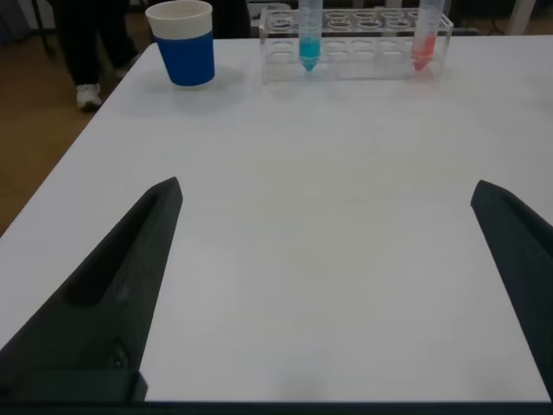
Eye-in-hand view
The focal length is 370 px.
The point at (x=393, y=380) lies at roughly 8.5 inches from the camera.
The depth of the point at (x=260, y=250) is 11.5 inches.
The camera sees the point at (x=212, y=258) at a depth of 11.3 inches.
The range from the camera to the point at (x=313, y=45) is 18.4 inches.
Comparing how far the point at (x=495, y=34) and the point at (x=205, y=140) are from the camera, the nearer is the point at (x=205, y=140).
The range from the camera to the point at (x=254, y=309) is 10.0 inches.
